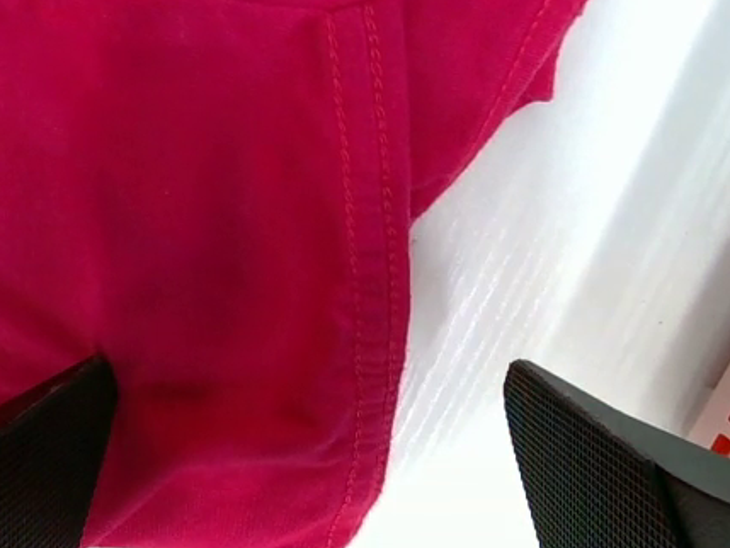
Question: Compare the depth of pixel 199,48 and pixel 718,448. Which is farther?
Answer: Pixel 718,448

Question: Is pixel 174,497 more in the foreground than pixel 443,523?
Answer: Yes

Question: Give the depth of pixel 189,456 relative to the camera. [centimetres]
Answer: 13.7 cm

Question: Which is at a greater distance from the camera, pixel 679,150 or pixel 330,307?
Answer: Pixel 679,150

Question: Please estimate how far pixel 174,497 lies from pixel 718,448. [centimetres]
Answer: 15.1 cm

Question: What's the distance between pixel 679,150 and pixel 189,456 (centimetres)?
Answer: 14.6 cm

